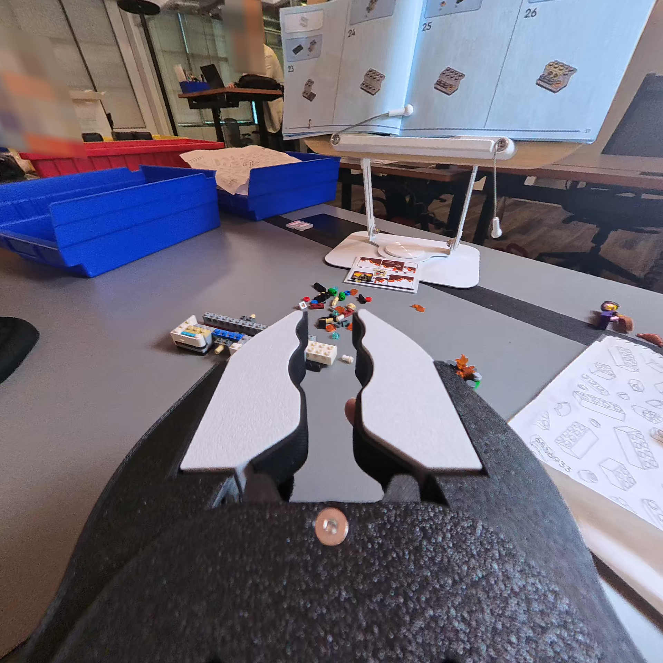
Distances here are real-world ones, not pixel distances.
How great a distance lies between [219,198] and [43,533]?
2.089 feet

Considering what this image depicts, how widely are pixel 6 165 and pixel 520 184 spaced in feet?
6.49

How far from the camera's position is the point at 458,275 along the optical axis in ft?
1.29

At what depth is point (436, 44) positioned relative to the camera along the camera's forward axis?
289 millimetres

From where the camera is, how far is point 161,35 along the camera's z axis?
4.89 metres

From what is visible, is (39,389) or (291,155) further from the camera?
(291,155)

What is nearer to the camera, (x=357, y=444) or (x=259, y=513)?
(x=259, y=513)

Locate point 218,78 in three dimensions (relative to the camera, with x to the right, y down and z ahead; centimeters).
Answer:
(-117.6, -263.4, 290.1)

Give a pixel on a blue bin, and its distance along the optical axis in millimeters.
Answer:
[283,186], 616 millimeters

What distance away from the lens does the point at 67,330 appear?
0.984 feet

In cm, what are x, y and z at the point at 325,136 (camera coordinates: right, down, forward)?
(-0.8, -26.2, 37.4)

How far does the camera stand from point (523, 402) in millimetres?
222

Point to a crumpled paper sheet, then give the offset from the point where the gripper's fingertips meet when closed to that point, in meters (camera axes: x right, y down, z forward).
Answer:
(240, 165), offset (-0.219, -0.393, 0.526)

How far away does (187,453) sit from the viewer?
6.6 centimetres

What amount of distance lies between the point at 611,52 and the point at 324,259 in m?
0.35

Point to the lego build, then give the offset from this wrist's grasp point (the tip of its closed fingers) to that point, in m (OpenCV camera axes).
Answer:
(215,332), offset (-0.112, 0.009, 0.125)

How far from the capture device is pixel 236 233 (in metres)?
0.55

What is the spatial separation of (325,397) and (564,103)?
345 mm

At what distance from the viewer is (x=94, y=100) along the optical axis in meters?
1.05

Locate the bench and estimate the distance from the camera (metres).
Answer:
[107,323], 0.312 metres
